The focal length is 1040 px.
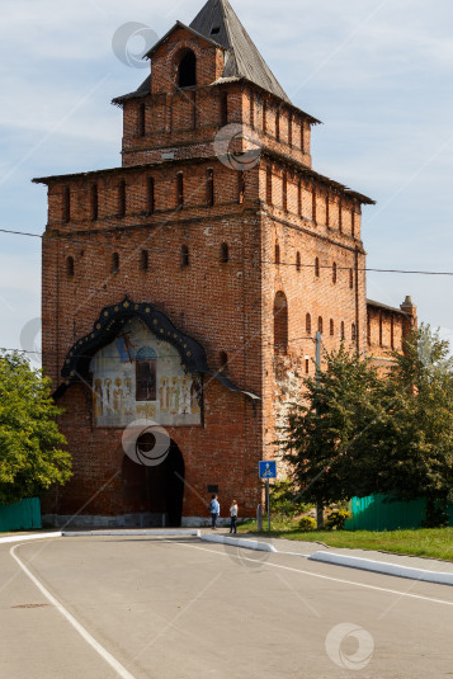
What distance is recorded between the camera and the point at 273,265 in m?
44.0

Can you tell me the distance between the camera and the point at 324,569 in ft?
71.8

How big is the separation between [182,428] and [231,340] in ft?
14.4

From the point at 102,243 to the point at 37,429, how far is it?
9043 millimetres

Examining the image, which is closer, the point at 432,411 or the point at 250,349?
the point at 432,411

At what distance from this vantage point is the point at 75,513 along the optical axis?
47.0 m

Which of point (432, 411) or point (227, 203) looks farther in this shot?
point (227, 203)

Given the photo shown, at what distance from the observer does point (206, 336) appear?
145 feet

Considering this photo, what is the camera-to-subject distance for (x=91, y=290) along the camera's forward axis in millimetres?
47586

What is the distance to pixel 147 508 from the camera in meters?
47.9

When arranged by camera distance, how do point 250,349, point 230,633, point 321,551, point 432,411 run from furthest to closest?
point 250,349 > point 432,411 > point 321,551 > point 230,633

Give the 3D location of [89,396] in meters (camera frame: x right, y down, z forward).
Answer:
(-6.24, 2.60, 47.13)

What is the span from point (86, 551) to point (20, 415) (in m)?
15.2

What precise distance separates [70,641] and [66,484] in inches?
1413

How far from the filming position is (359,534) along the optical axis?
30713 mm

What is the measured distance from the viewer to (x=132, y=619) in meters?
13.7

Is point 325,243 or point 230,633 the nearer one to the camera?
point 230,633

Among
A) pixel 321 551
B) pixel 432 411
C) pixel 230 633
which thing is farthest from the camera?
pixel 432 411

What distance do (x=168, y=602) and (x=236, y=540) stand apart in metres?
16.9

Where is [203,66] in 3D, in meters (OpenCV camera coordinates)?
(-1.04, -12.42, 47.55)

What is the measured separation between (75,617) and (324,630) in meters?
3.76

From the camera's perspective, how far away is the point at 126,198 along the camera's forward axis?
154 ft

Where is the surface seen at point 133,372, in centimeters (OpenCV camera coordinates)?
(-413, 147, 4623)
